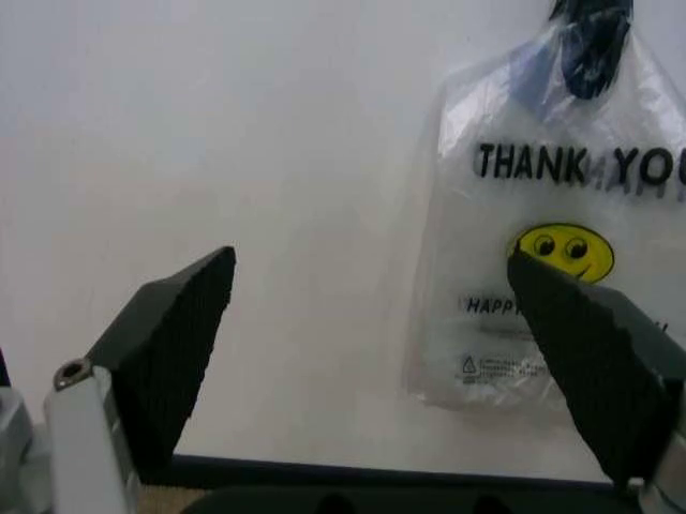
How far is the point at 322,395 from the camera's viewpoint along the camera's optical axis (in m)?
0.545

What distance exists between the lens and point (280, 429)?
0.563 metres

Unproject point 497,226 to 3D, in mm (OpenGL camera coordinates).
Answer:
(194, 30, -431)

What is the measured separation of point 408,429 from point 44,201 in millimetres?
582

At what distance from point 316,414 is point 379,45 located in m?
0.412

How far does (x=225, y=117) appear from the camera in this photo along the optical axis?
1.417ft

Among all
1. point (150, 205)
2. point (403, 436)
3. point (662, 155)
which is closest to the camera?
point (662, 155)

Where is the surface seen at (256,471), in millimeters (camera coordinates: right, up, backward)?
(-143, -268, -582)

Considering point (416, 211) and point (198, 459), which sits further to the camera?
point (198, 459)

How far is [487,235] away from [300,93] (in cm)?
26.5

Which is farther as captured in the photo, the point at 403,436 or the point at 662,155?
the point at 403,436

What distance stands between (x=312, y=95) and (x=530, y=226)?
29.6cm

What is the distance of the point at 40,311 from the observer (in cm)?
50.7

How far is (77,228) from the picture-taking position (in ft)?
1.548

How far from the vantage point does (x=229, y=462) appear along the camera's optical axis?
1.903 ft

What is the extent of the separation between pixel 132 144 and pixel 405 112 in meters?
0.348

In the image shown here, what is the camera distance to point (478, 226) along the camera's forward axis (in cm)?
42.6

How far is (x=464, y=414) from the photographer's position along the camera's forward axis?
0.552m

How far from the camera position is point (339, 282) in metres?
0.492

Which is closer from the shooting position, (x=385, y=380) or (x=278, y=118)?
(x=278, y=118)

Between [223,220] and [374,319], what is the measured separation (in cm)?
23.6

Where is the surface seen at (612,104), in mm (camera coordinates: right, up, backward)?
(301, 129, -385)

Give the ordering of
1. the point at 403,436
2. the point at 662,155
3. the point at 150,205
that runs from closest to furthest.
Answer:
the point at 662,155, the point at 150,205, the point at 403,436
